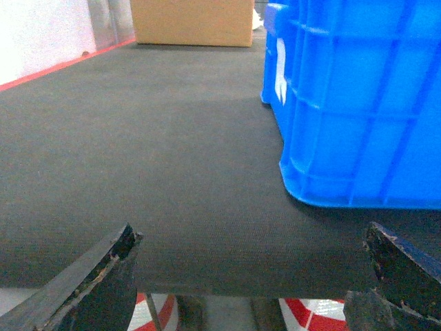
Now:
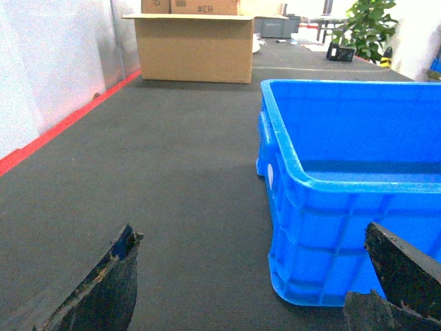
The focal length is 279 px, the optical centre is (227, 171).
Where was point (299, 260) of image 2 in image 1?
[326, 133]
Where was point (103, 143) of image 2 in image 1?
[87, 83]
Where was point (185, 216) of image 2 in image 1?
[177, 135]
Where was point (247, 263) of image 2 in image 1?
[253, 173]
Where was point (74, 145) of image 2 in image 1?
[55, 84]
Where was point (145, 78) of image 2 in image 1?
[139, 43]
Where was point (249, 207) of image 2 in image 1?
[253, 129]
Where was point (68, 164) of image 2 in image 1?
[45, 97]
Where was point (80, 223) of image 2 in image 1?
[50, 140]
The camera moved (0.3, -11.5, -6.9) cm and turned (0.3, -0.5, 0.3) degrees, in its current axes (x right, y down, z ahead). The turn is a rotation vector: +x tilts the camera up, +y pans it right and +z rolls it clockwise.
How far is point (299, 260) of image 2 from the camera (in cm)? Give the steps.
Match in image 1: (326, 133)
Lens distortion: small
Corrected for the turn = (326, 133) rotated by (-0.3, 0.5, -0.3) degrees = (328, 134)
Disparity in y = 134 − 260 = -126 px
Pixels from centre = 134 − 171 = -37 px
Depth = (focal length × move down − pixels from centre × move ahead) ÷ disparity = (279 × (-11.5) − (-37) × (-6.9)) ÷ (-126) = (-3208.5 − 255.3) ÷ (-126) = -3463.8 ÷ (-126) = 27.5 cm
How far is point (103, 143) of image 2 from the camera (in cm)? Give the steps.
Match in image 1: (87, 83)
Lens distortion: small
Corrected for the turn = (87, 83) rotated by (-0.3, 0.5, -0.3) degrees = (90, 86)
Disparity in y = 86 − 143 = -57 px
Pixels from centre = 86 − 171 = -85 px
Depth = (focal length × move down − pixels from centre × move ahead) ÷ disparity = (279 × (-11.5) − (-85) × (-6.9)) ÷ (-57) = (-3208.5 − 586.5) ÷ (-57) = -3795 ÷ (-57) = 66.6 cm
